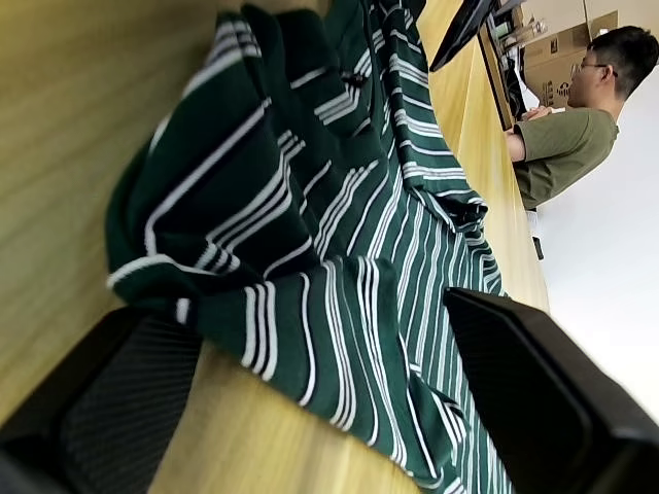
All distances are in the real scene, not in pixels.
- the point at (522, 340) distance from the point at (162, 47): 136 mm
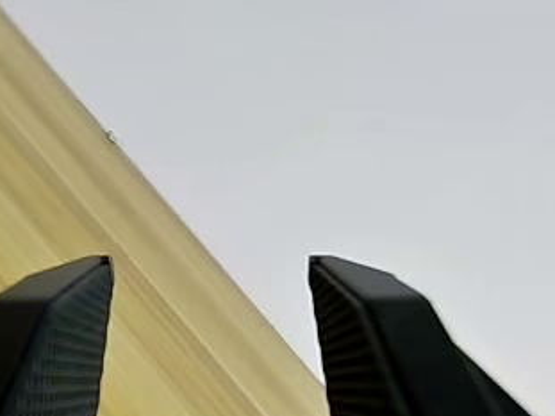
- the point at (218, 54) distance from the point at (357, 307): 656 mm
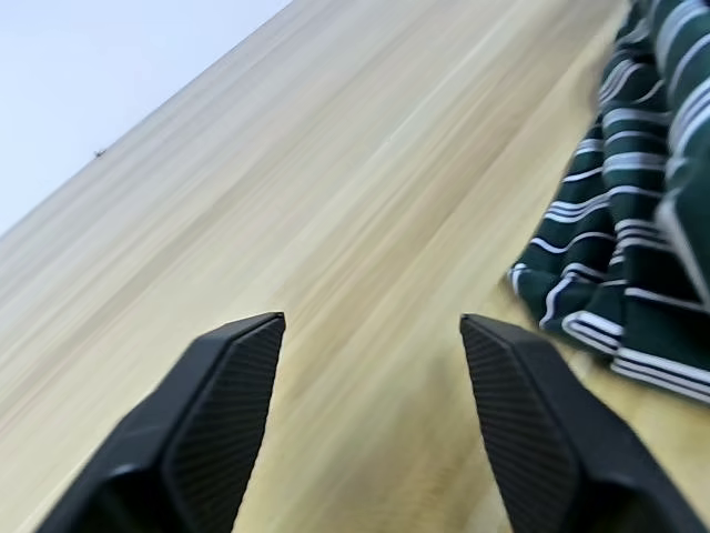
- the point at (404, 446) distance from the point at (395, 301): 66 mm
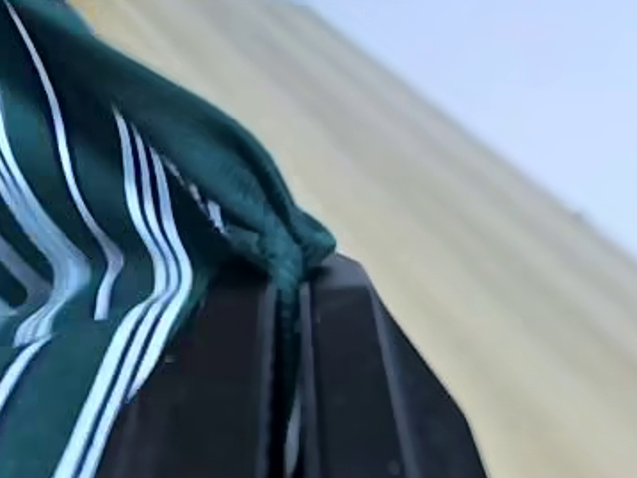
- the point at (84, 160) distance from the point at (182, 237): 40 mm
